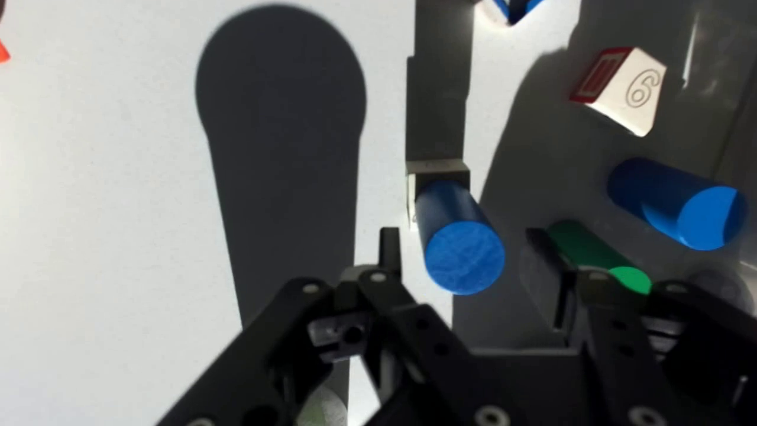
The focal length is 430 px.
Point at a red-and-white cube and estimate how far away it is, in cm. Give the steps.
Location: (627, 89)
Endpoints: (592, 67), (657, 103)
Apparent size = sqrt((657 - 592)^2 + (103 - 67)^2) = 74 px
Real size: about 3.4 cm
Distance from the camera = focal length * real size / apparent size = 430 * 3.4 / 74 = 19.8 cm
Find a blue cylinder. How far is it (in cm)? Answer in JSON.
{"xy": [465, 254], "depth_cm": 16.7}
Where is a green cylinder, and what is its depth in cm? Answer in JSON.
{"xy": [591, 252], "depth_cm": 21.1}
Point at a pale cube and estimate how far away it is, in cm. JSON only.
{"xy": [438, 167], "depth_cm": 21.5}
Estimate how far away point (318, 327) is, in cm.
11.0
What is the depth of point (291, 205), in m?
0.243
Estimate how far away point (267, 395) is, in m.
0.083
